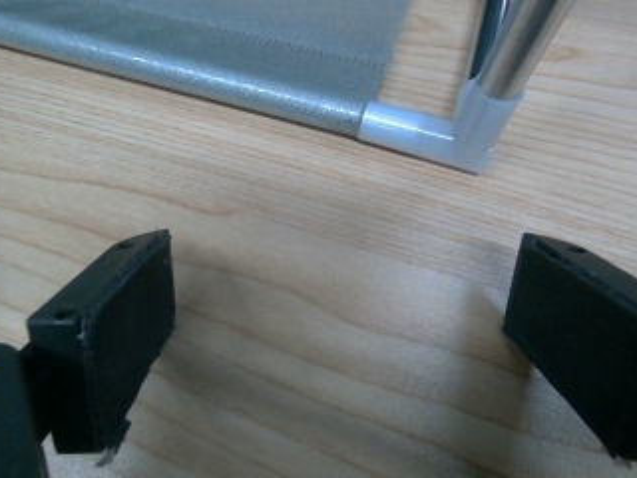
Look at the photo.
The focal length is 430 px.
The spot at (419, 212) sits 0.118 m from the camera.
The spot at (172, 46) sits 0.135 m from the camera.
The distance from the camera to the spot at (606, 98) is 0.142 m.
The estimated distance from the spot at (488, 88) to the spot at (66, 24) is 0.133 m.
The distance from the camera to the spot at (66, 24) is 0.138 m.
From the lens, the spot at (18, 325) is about 0.099 m away.
